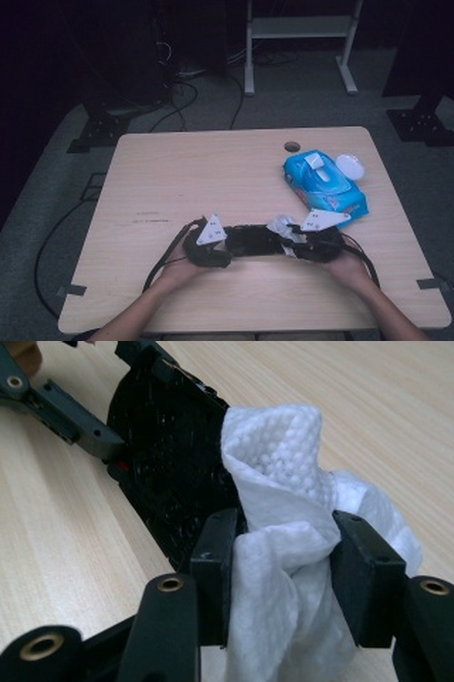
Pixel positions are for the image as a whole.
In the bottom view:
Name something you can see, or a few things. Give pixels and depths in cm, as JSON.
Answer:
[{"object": "car", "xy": [165, 448], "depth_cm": 15.3}, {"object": "bunched white wipe", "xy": [278, 454], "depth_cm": 10.1}]

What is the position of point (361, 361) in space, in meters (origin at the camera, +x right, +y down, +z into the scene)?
(0.127, -0.142, 0.281)

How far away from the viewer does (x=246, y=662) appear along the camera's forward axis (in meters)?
0.070

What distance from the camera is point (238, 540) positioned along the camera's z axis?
0.271ft

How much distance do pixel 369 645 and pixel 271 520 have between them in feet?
0.137

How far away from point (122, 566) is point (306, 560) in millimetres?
102

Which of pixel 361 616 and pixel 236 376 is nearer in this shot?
pixel 361 616

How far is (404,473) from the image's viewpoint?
19.3 centimetres

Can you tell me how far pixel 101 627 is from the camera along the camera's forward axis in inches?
5.39

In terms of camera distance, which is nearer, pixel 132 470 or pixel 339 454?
pixel 132 470

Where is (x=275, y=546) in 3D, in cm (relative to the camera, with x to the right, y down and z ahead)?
(1.4, 1.0, 8.4)

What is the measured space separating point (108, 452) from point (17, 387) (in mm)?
44

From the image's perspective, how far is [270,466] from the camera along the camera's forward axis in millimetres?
101

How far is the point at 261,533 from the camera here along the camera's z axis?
8.3 centimetres

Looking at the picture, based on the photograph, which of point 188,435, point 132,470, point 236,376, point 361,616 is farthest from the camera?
point 236,376

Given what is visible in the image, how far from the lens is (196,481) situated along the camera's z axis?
0.142 meters

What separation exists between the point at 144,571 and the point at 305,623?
0.092 m

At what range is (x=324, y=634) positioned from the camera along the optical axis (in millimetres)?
89
